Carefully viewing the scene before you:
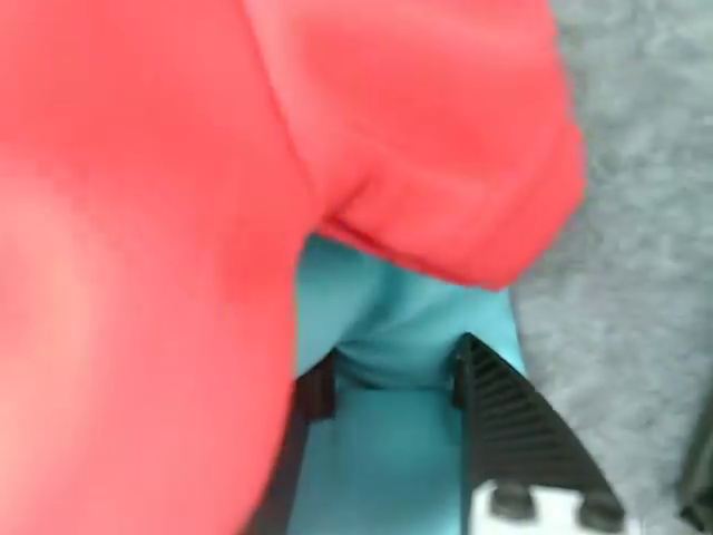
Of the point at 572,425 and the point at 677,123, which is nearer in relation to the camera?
the point at 677,123

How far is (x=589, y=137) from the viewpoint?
120 millimetres

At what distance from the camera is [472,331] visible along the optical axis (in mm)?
121

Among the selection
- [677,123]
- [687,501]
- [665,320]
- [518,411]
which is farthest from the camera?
[687,501]

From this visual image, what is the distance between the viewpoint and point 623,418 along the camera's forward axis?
0.499 ft

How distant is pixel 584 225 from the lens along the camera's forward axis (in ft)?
0.420

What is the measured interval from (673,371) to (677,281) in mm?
29

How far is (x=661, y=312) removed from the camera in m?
0.138

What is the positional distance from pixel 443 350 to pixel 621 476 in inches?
3.49

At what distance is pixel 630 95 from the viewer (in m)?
0.116

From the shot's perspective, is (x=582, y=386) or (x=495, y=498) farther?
(x=582, y=386)

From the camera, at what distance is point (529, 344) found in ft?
0.466

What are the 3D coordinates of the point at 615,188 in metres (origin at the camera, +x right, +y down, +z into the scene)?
(0.064, -0.020, 0.125)

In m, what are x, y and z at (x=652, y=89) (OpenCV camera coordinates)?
(0.068, -0.041, 0.116)

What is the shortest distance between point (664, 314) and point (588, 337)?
0.068ft

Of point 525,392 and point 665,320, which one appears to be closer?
point 525,392

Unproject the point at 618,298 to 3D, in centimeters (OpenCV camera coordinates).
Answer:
(7.1, 0.8, 13.6)

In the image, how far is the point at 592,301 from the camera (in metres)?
0.137

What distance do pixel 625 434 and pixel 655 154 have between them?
0.086 m

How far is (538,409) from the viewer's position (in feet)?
0.317

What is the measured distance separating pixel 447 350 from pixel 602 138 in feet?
0.204

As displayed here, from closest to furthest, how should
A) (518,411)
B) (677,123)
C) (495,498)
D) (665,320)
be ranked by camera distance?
(495,498) < (518,411) < (677,123) < (665,320)

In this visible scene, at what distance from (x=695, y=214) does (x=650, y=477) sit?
8.8 centimetres
